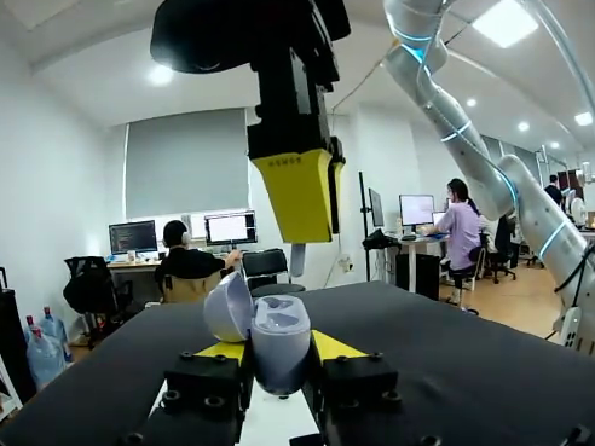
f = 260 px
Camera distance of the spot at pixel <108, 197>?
2.54 m
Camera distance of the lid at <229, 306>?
0.09 m
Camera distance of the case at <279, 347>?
0.09 m
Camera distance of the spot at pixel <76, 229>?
1.88 m
